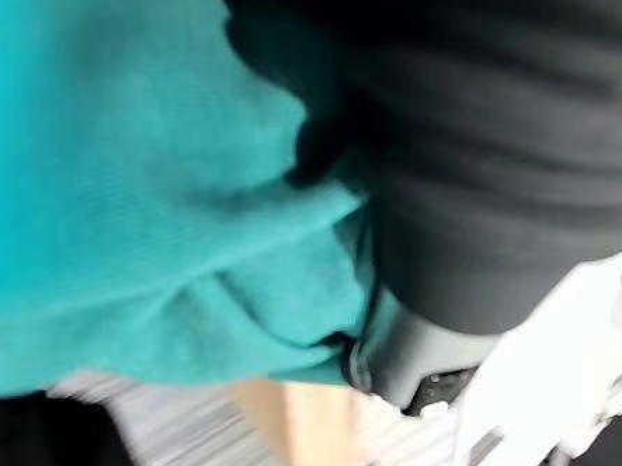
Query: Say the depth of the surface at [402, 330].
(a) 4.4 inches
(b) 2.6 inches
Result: a
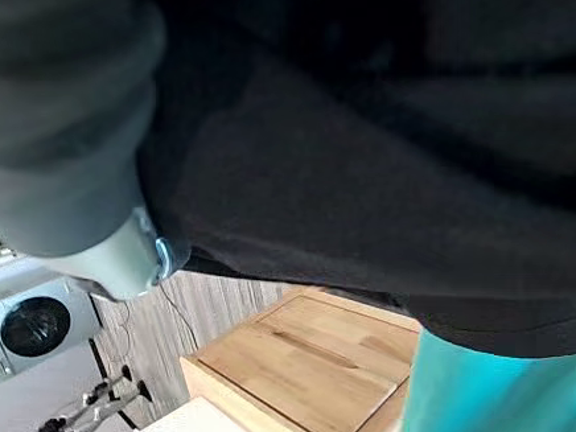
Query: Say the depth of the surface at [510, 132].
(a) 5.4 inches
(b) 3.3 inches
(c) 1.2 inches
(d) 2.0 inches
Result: b
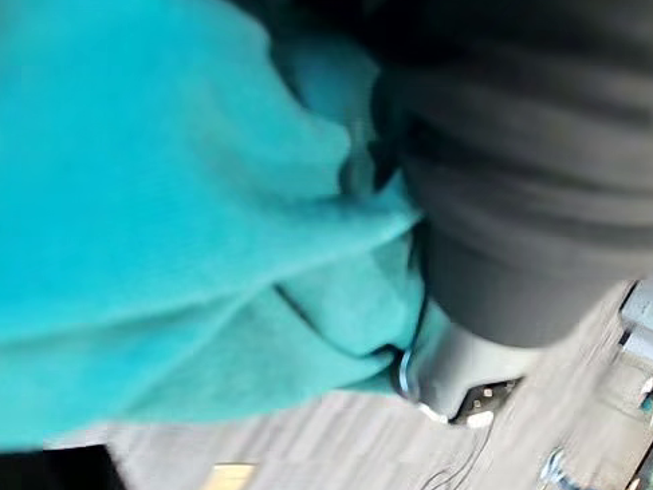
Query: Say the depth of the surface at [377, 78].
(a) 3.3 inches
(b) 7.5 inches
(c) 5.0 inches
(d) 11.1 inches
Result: c
